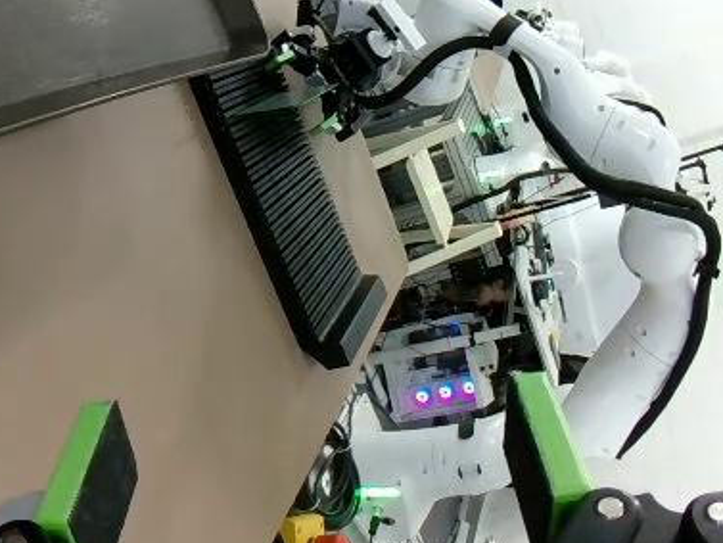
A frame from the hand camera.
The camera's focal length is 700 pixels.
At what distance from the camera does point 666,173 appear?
80.3 centimeters

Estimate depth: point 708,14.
364.6 centimeters

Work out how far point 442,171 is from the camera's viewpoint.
259.1 centimeters

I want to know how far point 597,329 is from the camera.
281.9 centimeters

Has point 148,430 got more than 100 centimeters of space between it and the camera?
no

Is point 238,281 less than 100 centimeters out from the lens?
yes

